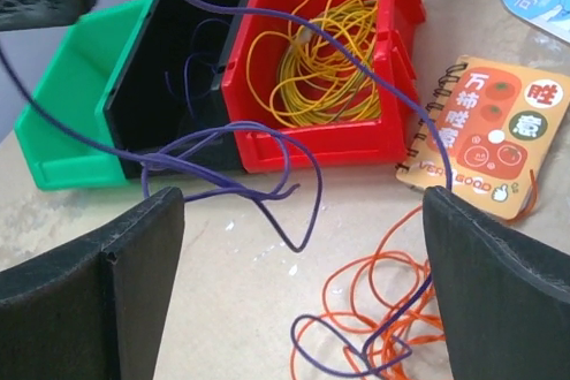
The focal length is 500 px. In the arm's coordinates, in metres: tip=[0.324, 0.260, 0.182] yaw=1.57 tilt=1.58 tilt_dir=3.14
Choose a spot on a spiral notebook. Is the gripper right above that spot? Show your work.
Spiral notebook: pixel (496, 108)
Going straight down, the gripper lands at: (448, 351)
Error right in the picture ≈ 0.060 m
Error up in the picture ≈ 0.138 m
Picture right, in the arm's axes = (cos(yaw), sin(yaw)) = (cos(1.57), sin(1.57)) = (0.001, 1.000)
Picture up, in the arm's axes = (-sin(yaw), cos(yaw)) = (-1.000, 0.001)
Move = error right × picture right + error up × picture up = 0.060 × (0.001, 1.000) + 0.138 × (-1.000, 0.001) = (-0.138, 0.060) m
New position = tip + move = (0.324, 0.260) + (-0.138, 0.060) = (0.186, 0.320) m
Length of the move = √((-0.138)² + 0.060²) = 0.150 m
Lined up (within 0.02 m)? 0.150 ≥ 0.02, so no
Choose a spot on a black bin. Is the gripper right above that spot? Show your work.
Black bin: pixel (184, 42)
Going straight down, the gripper lands at: (448, 351)
Error right in the picture ≈ -0.186 m
Error up in the picture ≈ 0.295 m
Picture right, in the arm's axes = (cos(yaw), sin(yaw)) = (cos(1.57), sin(1.57)) = (0.001, 1.000)
Picture up, in the arm's axes = (-sin(yaw), cos(yaw)) = (-1.000, 0.001)
Move = error right × picture right + error up × picture up = -0.186 × (0.001, 1.000) + 0.295 × (-1.000, 0.001) = (-0.295, -0.186) m
New position = tip + move = (0.324, 0.260) + (-0.295, -0.186) = (0.029, 0.074) m
Length of the move = √((-0.295)² + (-0.186)²) = 0.349 m
Lined up (within 0.02 m)? 0.349 ≥ 0.02, so no
